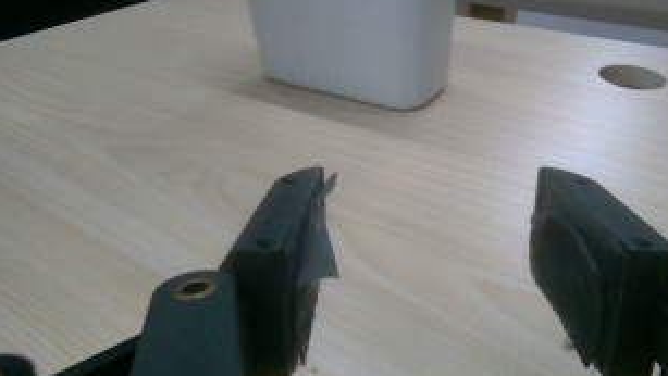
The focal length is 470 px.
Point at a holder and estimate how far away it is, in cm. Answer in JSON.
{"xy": [355, 9], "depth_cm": 29.3}
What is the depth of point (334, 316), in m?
0.185
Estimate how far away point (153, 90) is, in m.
0.361
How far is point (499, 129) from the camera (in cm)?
30.3
